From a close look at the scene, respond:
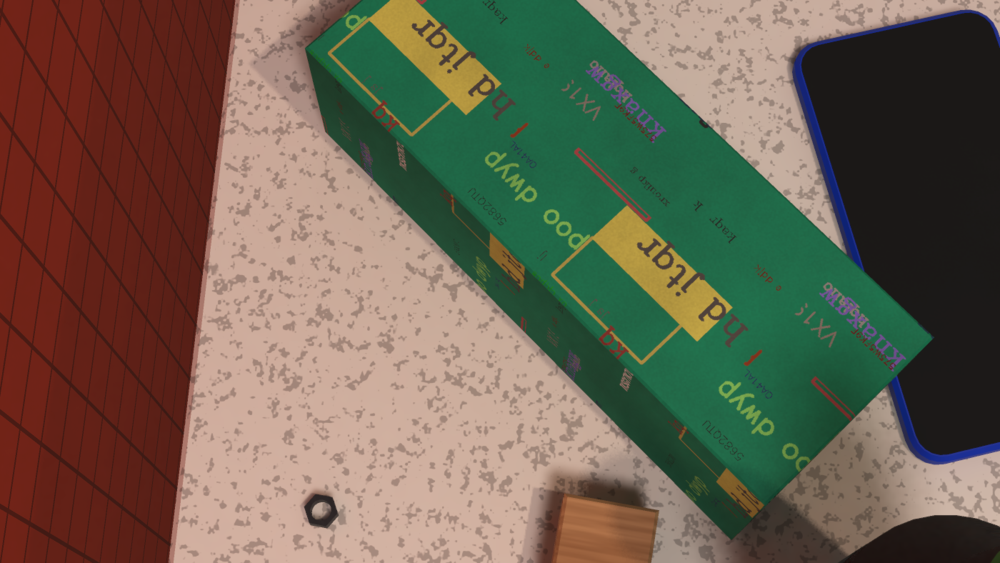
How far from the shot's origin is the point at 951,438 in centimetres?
56.0

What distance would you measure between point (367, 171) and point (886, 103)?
0.591ft

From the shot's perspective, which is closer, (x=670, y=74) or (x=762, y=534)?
(x=762, y=534)

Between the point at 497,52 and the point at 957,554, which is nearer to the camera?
the point at 957,554

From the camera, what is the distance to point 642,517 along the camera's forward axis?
1.739 ft

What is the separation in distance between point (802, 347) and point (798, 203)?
0.101 m

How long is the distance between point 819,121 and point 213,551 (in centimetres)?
25.0

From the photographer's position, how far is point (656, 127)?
522 mm

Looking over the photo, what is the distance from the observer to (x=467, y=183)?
0.516m

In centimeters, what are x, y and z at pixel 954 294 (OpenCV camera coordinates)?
(15.2, 0.4, 57.4)

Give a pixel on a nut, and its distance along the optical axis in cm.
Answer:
(316, 501), 55.6 cm

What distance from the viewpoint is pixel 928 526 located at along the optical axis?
0.412 metres

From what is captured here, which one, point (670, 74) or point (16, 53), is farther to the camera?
point (16, 53)

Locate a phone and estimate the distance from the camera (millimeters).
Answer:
(921, 205), 583 millimeters

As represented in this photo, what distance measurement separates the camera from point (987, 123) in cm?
59.1

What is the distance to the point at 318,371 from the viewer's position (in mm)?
573

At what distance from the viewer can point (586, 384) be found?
0.559m

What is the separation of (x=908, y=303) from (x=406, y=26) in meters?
0.190

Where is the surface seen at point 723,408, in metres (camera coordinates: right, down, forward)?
(0.065, 0.037, 0.497)
